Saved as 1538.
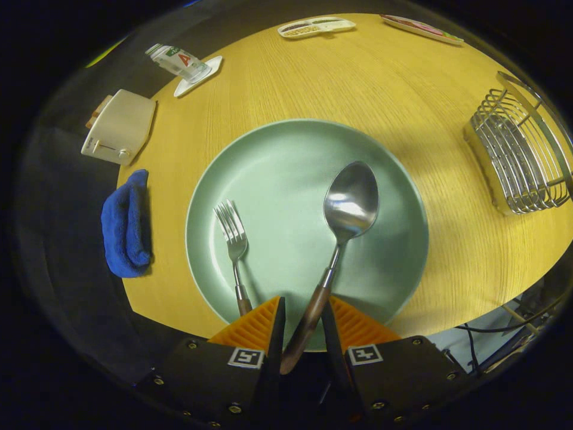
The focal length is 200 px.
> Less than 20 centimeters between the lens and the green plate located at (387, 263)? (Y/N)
Y.
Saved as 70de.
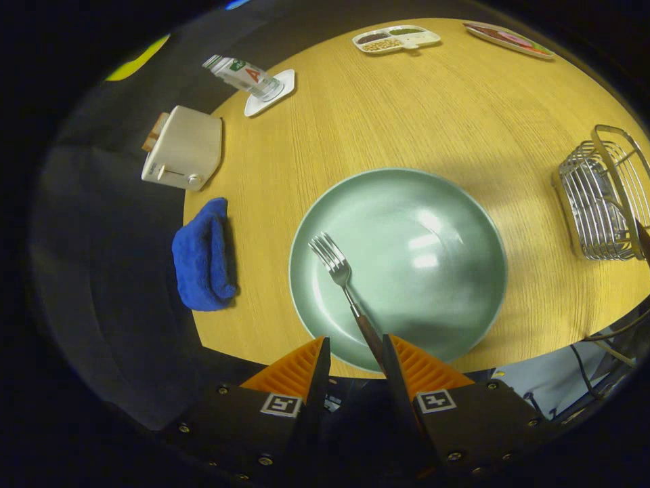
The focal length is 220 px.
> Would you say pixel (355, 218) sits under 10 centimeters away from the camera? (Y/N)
N.
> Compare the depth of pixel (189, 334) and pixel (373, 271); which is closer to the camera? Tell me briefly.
Going with pixel (373, 271).
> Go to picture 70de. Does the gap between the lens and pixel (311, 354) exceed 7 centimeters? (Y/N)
Y.
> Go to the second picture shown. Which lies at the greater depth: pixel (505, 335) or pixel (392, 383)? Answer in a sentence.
The farther one is pixel (505, 335).
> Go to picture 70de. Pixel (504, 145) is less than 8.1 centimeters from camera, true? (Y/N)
N.
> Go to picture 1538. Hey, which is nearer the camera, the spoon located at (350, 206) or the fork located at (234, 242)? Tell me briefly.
The spoon, it seems.
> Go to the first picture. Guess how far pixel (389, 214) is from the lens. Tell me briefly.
Estimated at 11.9 centimeters.
